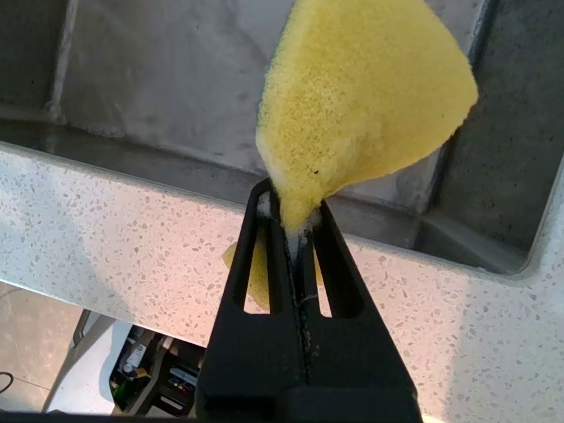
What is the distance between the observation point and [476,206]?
36.6 centimetres

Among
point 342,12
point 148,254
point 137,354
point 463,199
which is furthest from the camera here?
point 137,354

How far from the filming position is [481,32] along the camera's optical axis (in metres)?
0.457

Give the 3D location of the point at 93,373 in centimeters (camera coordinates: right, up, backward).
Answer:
(-48.7, -41.7, -99.8)

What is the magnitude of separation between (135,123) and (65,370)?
2.778ft

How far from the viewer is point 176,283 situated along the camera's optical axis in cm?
28.3

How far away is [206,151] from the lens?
19.13 inches

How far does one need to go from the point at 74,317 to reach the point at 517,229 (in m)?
1.340

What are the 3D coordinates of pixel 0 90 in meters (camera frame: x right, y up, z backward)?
(-0.309, 0.133, -0.413)

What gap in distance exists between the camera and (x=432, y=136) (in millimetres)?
109

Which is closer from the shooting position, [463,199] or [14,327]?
[463,199]

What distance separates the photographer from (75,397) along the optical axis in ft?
3.313

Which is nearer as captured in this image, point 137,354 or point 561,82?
point 561,82

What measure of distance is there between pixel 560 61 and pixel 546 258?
0.142 metres

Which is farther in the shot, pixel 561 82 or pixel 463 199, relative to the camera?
pixel 463 199

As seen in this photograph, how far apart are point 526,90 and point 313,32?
0.306m

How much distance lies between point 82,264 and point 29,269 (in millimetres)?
44

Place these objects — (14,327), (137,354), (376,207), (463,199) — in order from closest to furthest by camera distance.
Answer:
1. (463,199)
2. (376,207)
3. (137,354)
4. (14,327)

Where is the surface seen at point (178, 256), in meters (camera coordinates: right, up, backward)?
(-0.074, -0.032, -0.281)

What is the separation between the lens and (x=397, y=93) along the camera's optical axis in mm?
102

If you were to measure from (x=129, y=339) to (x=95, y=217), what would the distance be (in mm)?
826

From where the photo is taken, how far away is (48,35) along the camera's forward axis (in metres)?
0.458

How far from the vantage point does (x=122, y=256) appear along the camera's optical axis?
0.284m
